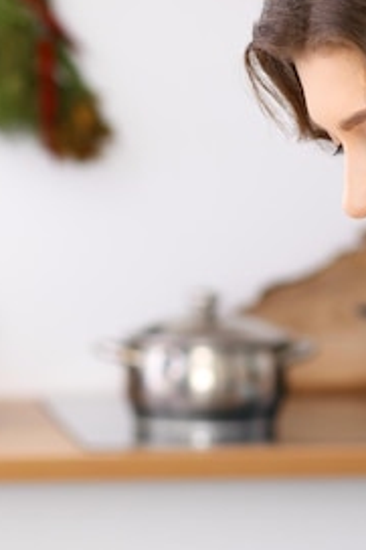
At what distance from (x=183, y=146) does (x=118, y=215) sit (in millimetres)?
160

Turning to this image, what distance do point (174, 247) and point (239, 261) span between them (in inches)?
4.4

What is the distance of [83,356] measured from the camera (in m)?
3.48

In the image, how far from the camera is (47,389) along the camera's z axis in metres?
3.48

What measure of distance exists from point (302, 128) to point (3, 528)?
1.44 meters

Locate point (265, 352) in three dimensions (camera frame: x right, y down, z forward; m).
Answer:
(0.12, 0.11, 3.06)

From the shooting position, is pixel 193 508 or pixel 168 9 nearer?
pixel 193 508

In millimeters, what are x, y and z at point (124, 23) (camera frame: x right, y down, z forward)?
(-97, -417, 3461)

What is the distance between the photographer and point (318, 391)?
136 inches

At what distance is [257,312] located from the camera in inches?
136

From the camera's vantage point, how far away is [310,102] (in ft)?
4.79

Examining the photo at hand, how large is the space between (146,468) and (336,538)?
0.31 metres

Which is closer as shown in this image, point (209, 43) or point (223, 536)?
point (223, 536)

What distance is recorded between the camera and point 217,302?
10.6 ft

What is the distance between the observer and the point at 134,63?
3473mm

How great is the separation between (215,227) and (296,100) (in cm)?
191

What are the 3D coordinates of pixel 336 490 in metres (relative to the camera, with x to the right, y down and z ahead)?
(0.22, 0.31, 2.94)

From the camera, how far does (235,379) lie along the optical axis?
304 cm

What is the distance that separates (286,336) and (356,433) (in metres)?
0.22

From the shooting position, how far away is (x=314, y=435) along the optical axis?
9.91 feet

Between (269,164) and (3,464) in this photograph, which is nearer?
(3,464)
